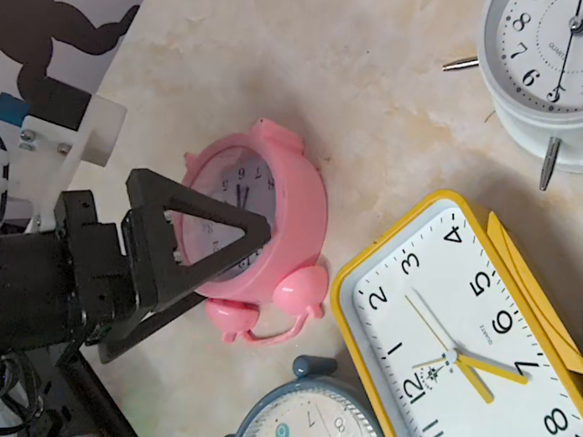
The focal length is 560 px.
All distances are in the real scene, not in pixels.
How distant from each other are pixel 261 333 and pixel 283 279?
0.05 metres

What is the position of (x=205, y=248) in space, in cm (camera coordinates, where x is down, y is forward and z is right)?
(1.6, 34.9, -4.5)

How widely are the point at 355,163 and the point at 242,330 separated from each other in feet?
0.43

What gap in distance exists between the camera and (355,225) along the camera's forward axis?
0.38 m

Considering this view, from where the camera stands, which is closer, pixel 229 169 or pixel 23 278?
pixel 23 278

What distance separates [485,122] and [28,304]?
0.26 metres

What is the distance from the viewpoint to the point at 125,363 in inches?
19.61

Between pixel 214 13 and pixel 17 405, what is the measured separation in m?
0.35

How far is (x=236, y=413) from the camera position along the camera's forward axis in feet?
1.35

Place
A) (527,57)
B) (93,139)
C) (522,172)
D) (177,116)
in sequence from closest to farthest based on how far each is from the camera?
1. (527,57)
2. (522,172)
3. (93,139)
4. (177,116)

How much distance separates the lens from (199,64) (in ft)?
1.71

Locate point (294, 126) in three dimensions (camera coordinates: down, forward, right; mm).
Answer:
(-64, 431, 5)

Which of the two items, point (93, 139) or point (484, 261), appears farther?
point (93, 139)

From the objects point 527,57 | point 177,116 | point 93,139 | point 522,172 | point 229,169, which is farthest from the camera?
point 177,116

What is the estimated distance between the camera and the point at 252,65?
1.561ft

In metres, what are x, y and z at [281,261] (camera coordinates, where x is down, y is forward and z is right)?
(0.025, 0.373, -0.003)

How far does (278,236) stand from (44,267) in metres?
0.12

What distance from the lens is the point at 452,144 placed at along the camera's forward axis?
1.113ft

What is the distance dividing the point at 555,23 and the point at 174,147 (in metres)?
0.34

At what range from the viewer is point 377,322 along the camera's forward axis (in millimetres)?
316

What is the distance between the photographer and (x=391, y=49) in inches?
15.18

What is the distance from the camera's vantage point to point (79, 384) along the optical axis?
0.52 metres

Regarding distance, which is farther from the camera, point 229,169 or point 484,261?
point 229,169
